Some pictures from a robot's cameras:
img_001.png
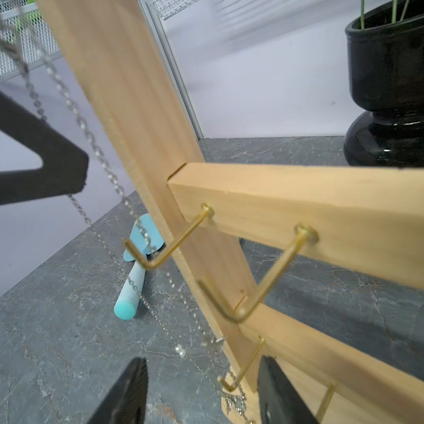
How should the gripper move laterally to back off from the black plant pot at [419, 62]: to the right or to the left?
Left.

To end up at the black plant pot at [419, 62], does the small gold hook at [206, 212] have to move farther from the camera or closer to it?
Farther.

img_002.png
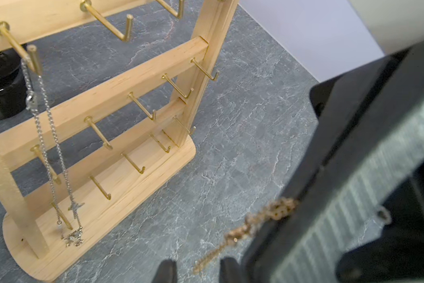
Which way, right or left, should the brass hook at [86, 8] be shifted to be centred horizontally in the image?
Right.

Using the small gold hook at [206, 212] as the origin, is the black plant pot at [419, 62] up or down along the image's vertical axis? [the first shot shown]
Up.

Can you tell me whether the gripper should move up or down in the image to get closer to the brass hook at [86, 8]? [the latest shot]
Up.

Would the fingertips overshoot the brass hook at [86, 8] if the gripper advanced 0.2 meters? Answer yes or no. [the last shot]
Yes.

